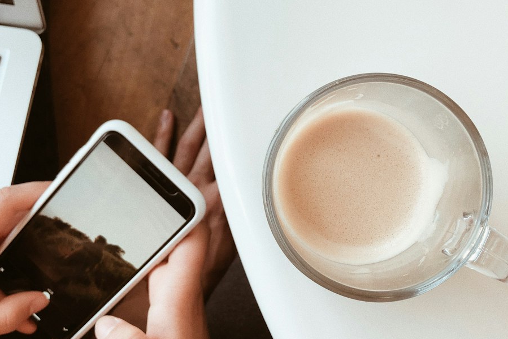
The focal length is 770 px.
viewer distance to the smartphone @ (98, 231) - 0.477 meters
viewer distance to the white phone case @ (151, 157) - 0.462 meters
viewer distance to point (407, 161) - 0.351 meters
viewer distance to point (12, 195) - 0.465 meters
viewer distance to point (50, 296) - 0.493 meters
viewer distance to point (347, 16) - 0.342 meters
